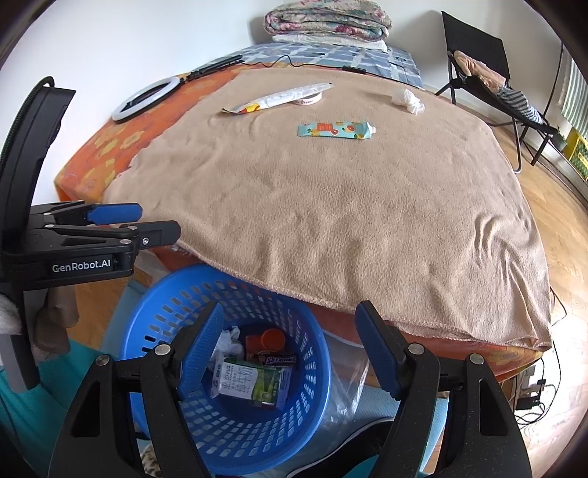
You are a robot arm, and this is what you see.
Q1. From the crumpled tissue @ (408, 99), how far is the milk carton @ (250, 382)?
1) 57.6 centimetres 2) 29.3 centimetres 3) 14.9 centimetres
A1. 1

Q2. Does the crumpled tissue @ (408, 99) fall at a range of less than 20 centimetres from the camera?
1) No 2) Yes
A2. 1

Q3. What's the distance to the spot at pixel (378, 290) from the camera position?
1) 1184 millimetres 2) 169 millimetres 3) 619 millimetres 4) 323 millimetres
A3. 2

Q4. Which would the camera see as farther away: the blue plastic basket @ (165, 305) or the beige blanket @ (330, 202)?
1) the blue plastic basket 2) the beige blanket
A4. 1

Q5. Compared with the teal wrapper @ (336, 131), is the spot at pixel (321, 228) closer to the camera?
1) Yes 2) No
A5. 1

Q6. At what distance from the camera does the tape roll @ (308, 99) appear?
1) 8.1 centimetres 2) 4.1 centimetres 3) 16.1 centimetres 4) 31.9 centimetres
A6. 4

